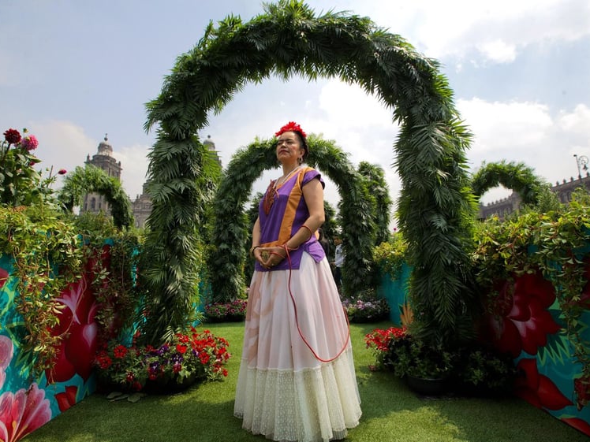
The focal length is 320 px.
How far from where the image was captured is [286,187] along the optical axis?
270 centimetres

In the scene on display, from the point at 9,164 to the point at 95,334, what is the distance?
1876mm

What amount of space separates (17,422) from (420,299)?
359cm

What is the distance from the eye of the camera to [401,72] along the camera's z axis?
11.9ft

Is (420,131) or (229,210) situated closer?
(420,131)

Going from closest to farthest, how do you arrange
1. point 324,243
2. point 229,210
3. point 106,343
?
point 106,343, point 324,243, point 229,210

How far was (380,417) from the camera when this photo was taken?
2779mm

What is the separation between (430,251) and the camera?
11.0 ft

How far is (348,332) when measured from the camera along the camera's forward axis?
8.67ft

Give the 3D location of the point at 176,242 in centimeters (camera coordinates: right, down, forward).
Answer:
(-133, 24, 357)

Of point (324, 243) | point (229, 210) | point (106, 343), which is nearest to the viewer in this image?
point (106, 343)

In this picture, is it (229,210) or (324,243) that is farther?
(229,210)

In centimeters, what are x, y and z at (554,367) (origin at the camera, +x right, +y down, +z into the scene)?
(208, 118, 264)

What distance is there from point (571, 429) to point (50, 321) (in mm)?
4010

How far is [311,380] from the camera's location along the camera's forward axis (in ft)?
7.45

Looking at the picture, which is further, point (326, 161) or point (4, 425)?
point (326, 161)

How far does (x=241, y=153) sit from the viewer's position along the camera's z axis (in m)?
8.64

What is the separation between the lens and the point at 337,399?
7.66 feet

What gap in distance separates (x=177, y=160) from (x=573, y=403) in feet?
13.4

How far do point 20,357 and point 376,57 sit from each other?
418cm

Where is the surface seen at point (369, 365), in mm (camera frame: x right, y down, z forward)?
(950, 1855, 4137)

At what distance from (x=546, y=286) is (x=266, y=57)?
139 inches

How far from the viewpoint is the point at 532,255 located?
8.59 feet
